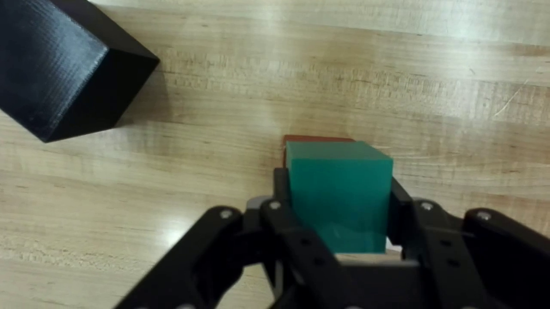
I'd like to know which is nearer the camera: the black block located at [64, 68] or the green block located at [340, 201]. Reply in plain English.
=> Looks like the green block.
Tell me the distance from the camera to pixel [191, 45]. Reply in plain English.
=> I'd estimate 22.7 cm.
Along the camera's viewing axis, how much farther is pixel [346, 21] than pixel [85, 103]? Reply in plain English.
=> 3.7 cm more distance.
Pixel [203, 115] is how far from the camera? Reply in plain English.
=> Its depth is about 23.7 cm.
